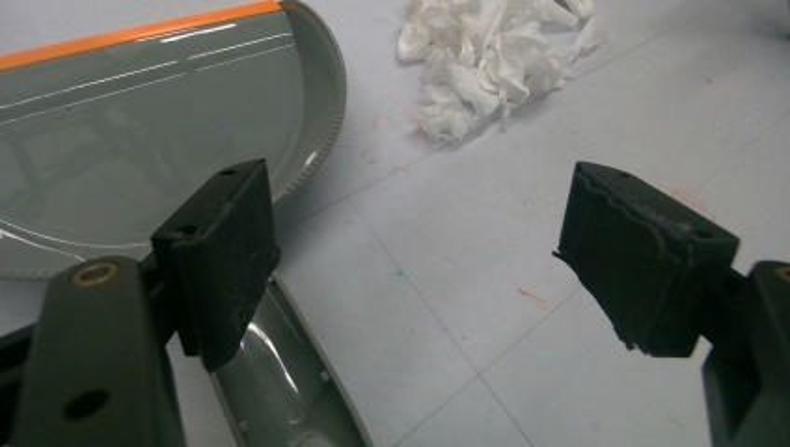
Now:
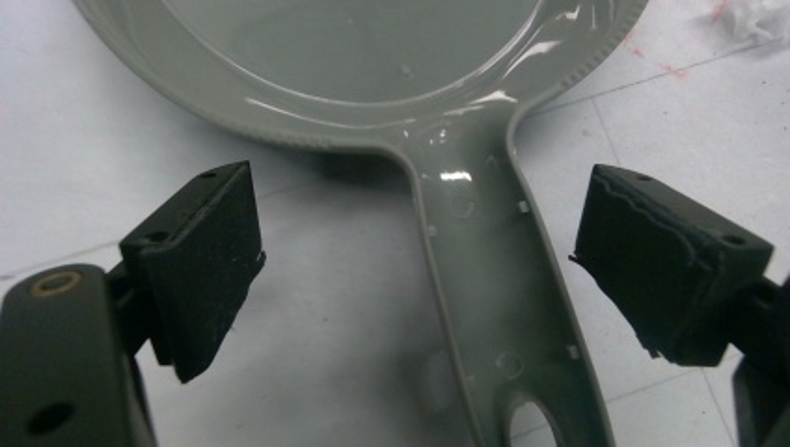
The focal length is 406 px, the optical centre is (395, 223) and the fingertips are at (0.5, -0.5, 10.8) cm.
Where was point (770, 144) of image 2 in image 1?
[475, 201]
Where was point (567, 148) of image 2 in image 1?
[336, 236]
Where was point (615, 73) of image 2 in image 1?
[360, 177]
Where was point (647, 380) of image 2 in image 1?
[441, 399]
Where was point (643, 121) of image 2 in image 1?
[388, 206]
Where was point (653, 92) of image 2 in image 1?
[390, 185]
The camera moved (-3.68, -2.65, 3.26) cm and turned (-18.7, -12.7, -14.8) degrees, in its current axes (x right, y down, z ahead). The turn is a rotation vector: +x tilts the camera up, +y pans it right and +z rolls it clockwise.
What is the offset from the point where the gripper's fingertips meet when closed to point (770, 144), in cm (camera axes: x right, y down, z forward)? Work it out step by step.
Match in image 1: (475, 201)
Lens distortion: small
Without the rotation = (475, 201) rotated by (18.7, 12.7, 14.8) degrees = (606, 93)
Disparity in x = 606 − 770 = -164 px
Pixels from centre = 606 − 395 = 211 px
Depth = (focal length × move right − pixels from centre × move ahead) / disparity = (406 × (-3.68) − 211 × 3.26) / (-164) = (-1494.08 − 687.86) / (-164) = -2181.94 / (-164) = 13.3 cm
Right of the camera = (x − centre x) × depth / focal length = (770 − 395) × 13.3 / 406 = 12.3 cm
Down from the camera = (y − centre y) × depth / focal length = (144 − 223) × 13.3 / 406 = -2.6 cm
From the fingertips = (right, down, depth) − fingertips = (12.3, -2.6, 13.3) − (0.5, -0.5, 10.8) = (11.8, -2.1, 2.5) cm
Between the fingers? no
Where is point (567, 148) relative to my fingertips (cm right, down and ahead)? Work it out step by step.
Match in image 1: (336, 236)
Lens distortion: small
Without the rotation = (336, 236) rotated by (18.7, 12.7, 14.8) degrees = (442, 97)
Disparity in x = 442 − 567 = -125 px
Pixels from centre = 442 − 395 = 47 px
Depth = (focal length × move right − pixels from centre × move ahead) / disparity = (406 × (-3.68) − 47 × 3.26) / (-125) = (-1494.08 − 153.22) / (-125) = -1647.3 / (-125) = 13.2 cm
Right of the camera = (x − centre x) × depth / focal length = (567 − 395) × 13.2 / 406 = 5.6 cm
Down from the camera = (y − centre y) × depth / focal length = (148 − 223) × 13.2 / 406 = -2.4 cm
From the fingertips = (right, down, depth) − fingertips = (5.6, -2.4, 13.2) − (0.5, -0.5, 10.8) = (5.1, -1.9, 2.4) cm
Between the fingers? no
